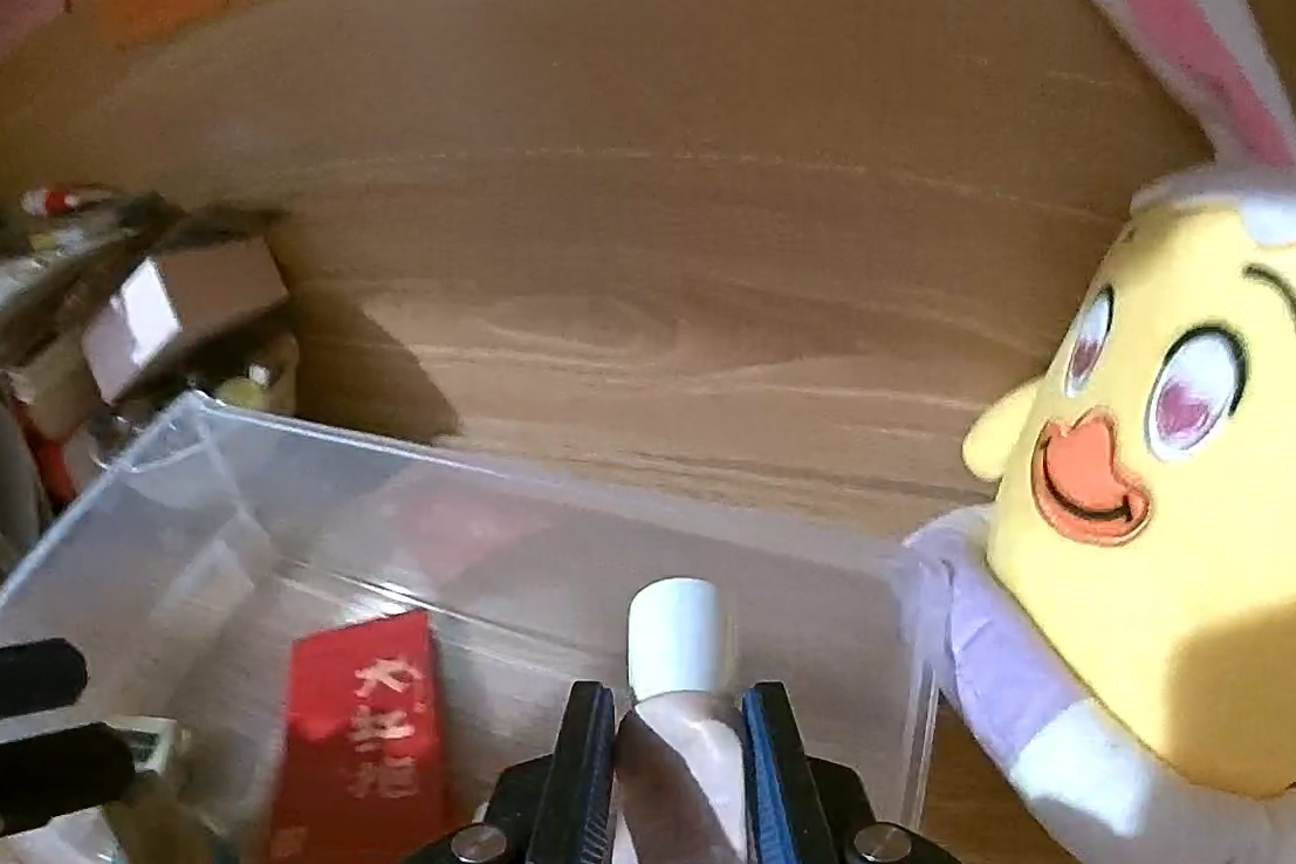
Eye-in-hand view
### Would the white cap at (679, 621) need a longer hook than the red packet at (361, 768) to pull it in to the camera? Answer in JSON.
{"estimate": "no"}

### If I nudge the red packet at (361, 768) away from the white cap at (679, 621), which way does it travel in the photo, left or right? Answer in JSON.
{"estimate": "left"}

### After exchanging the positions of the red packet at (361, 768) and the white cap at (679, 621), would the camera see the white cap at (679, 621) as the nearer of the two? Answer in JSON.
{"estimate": "no"}

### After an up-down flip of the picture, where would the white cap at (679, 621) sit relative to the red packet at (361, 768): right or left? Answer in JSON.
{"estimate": "right"}

